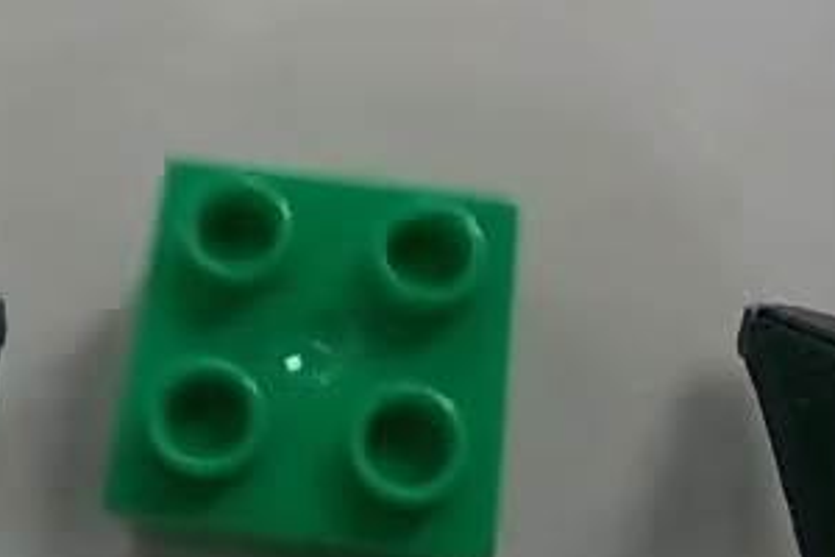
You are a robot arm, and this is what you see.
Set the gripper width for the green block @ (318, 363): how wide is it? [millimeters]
32mm
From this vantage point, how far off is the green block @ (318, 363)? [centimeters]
9.4cm
